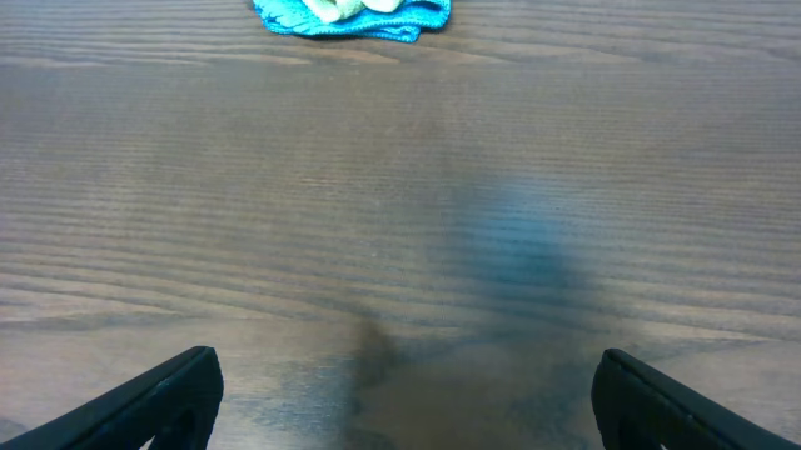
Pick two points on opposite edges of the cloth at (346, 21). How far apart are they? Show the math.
Actual span ≈ 13.0 cm
Edges: (263, 21), (446, 21)
Span in pixels = 446 − 263 = 183 px
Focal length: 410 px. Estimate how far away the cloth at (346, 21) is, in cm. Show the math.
Depth = focal length × actual span / span in pixels = 410 × 13.0 / 183 = 29.1 cm
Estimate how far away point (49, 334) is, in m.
0.194
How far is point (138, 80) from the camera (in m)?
0.284
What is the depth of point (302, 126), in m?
0.251
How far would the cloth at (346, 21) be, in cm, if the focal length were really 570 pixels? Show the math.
Depth = focal length × actual span / span in pixels = 570 × 13.0 / 183 = 40.5 cm
